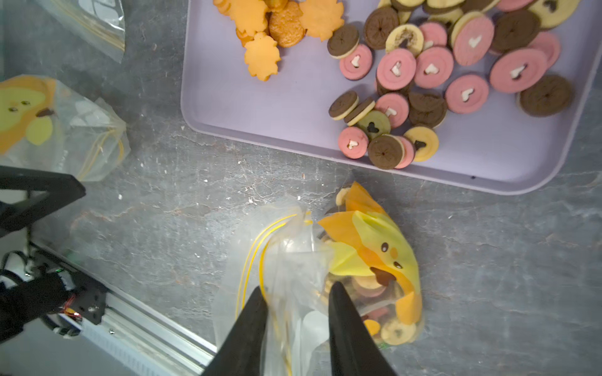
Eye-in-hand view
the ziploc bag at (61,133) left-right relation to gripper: left
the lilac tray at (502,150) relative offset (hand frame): 18.3cm to the right / 2.7cm up / 11.8cm forward
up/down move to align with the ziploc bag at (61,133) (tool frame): 1.9cm up
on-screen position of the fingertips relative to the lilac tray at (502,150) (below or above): below
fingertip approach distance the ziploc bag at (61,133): 20.1cm
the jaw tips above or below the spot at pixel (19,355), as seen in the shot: above
